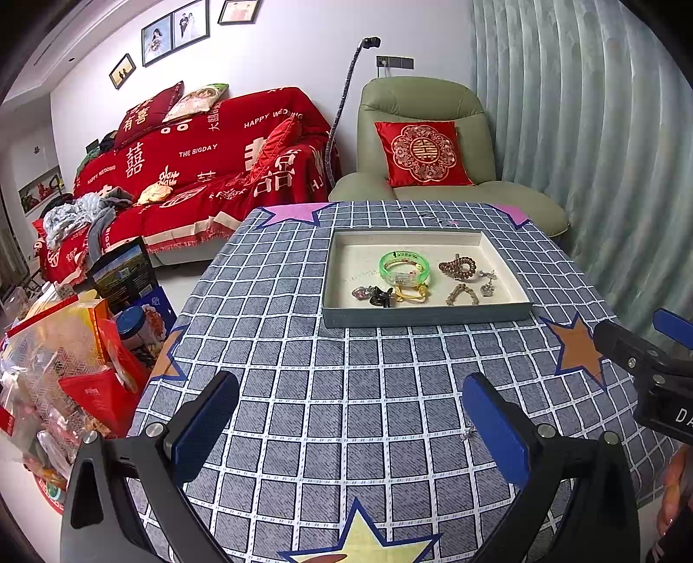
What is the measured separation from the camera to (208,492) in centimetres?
17.7

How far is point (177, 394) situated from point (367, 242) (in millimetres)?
398

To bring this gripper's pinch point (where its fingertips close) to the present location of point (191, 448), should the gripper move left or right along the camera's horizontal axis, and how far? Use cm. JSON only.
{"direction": "left", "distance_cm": 5.0}

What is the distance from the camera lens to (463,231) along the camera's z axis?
1.530 feet

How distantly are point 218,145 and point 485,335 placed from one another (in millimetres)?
1797

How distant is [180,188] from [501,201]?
6.122ft

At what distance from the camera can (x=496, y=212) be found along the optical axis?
622 mm

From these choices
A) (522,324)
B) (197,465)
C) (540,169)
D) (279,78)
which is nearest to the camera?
(197,465)

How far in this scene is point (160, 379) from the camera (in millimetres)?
269

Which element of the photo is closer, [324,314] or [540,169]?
[324,314]

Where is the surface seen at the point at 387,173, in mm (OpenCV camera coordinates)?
(181, -581, 1162)

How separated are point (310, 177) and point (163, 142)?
1.348m

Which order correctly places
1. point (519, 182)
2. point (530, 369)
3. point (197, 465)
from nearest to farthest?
point (197, 465), point (530, 369), point (519, 182)

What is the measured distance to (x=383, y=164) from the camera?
1.168 meters

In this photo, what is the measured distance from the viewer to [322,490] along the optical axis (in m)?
0.190

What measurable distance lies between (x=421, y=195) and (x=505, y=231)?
542 millimetres

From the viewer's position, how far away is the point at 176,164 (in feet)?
4.560

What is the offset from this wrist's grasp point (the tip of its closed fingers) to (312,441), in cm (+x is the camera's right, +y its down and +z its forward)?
(-3.6, 10.4, 9.8)

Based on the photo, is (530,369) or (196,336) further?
(196,336)

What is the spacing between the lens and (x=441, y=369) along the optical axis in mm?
283

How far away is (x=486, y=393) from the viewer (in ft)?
0.285

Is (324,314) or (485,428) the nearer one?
(485,428)

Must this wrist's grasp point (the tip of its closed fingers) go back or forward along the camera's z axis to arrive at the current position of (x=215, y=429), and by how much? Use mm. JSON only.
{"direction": "back", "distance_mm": 50}

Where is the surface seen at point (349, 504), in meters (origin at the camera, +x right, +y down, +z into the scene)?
(0.000, 0.179, 0.179)

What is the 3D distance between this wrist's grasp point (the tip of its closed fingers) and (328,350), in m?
0.185

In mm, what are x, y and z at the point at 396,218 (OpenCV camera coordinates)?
(106, -177, 583)

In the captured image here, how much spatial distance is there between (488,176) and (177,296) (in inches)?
70.63
